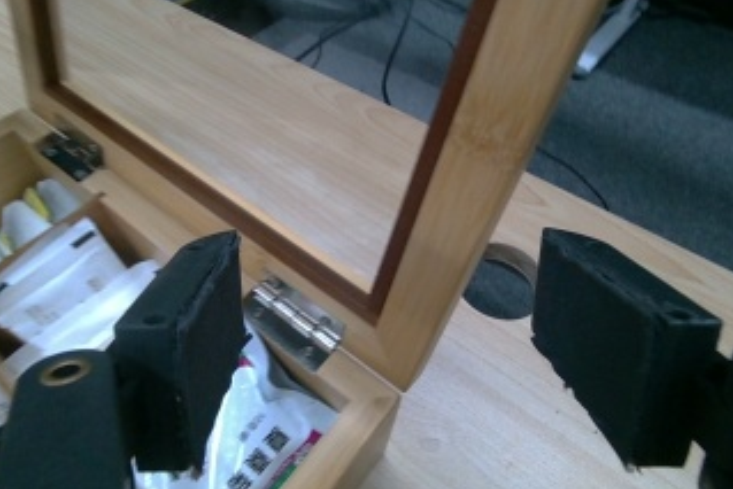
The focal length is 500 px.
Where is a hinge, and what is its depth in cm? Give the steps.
Pixel: (288, 317)
Opposite edges: (253, 289), (332, 351)
Apparent span = √((332 - 253)² + (351 - 289)²) = 100 px
Physical span ≈ 3.8 cm
Depth = focal length · physical span / apparent span = 500 · 3.8 / 100 = 19.0 cm
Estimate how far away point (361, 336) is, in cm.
16.6
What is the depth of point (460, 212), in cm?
12.6
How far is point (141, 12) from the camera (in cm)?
43.6
